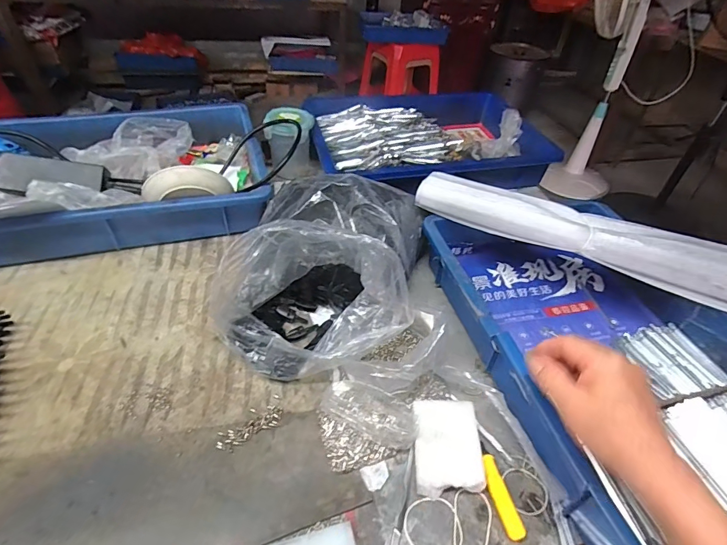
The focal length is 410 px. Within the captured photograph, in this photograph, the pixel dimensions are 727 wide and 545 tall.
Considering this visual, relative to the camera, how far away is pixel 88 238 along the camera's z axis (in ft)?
1.77

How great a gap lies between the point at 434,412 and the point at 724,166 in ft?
5.92

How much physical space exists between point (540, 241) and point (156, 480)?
1.556ft

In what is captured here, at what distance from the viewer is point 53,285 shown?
51.4 centimetres

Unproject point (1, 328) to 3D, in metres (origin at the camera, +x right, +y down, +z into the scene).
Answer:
(-0.399, 0.062, 0.448)

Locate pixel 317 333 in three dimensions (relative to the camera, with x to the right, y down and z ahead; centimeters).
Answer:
(-5.6, 7.4, 49.1)

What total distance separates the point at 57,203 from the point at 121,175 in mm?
132

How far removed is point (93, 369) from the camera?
437 millimetres

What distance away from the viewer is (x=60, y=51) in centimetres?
166.2

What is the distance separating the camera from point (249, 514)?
1.133 ft

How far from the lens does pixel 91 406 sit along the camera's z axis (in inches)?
16.09

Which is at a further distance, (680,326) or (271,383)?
(680,326)

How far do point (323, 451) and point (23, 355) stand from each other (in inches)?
13.58

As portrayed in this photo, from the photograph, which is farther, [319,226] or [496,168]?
[496,168]

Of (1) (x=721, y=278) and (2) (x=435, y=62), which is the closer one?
(1) (x=721, y=278)

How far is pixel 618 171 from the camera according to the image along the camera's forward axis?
209.5 cm

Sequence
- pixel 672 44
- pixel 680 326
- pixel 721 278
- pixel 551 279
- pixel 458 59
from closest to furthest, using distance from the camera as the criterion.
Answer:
1. pixel 721 278
2. pixel 680 326
3. pixel 551 279
4. pixel 672 44
5. pixel 458 59

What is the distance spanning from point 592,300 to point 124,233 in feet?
2.12

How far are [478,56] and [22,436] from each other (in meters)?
2.37

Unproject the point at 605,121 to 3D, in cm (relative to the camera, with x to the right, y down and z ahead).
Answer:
(102.7, -64.1, 172.7)

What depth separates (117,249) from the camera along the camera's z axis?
0.57m

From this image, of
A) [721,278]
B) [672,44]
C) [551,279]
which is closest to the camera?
[721,278]

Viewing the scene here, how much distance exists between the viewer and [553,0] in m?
1.85
